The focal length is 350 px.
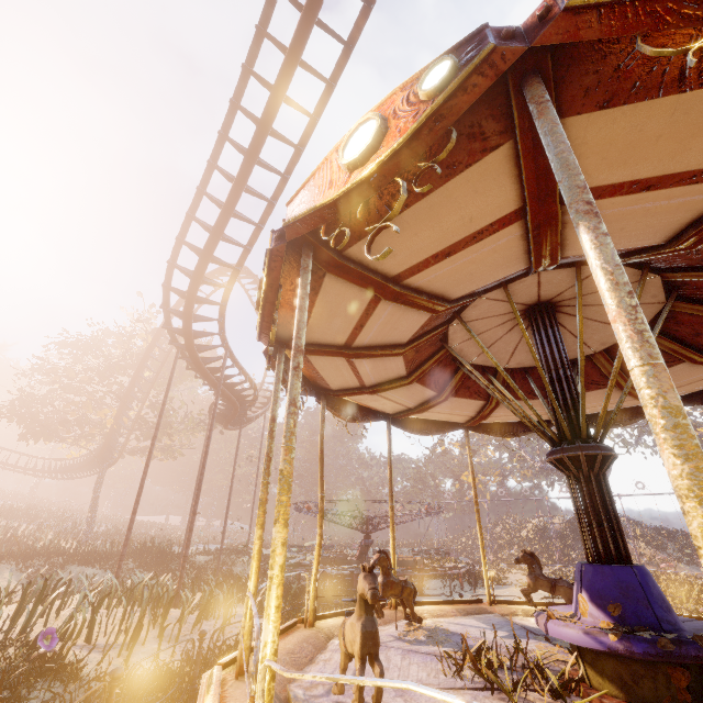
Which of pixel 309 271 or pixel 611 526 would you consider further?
pixel 611 526

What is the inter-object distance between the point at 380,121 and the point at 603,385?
591 cm

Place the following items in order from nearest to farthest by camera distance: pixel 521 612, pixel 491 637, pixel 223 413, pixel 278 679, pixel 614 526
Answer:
pixel 278 679
pixel 614 526
pixel 491 637
pixel 521 612
pixel 223 413

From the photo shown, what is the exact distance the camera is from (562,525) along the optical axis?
39375 mm

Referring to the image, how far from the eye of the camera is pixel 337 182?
97.1 inches

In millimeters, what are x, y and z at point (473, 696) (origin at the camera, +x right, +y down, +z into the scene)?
(1068, 3012, 3064)

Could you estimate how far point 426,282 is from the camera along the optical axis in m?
3.46

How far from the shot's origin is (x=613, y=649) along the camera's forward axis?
292cm

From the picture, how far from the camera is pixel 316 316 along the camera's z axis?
4.09 m

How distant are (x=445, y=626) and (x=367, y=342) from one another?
15.1 ft

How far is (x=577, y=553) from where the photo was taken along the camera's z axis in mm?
35969

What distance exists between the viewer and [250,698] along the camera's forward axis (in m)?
1.82

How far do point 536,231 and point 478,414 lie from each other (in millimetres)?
5008

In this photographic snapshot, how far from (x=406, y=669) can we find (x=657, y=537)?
49050 millimetres

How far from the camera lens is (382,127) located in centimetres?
221

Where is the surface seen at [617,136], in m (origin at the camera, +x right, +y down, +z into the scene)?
(1.66, -1.34, 2.20)

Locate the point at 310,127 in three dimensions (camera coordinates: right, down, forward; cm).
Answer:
(-122, -660, 1038)

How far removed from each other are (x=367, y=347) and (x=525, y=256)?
218 centimetres

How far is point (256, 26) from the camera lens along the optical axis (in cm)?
875

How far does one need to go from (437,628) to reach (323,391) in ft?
12.9

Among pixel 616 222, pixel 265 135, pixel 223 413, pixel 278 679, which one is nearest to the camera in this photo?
pixel 616 222

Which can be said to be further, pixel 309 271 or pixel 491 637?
pixel 491 637

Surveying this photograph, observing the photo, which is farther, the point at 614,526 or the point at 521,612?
the point at 521,612
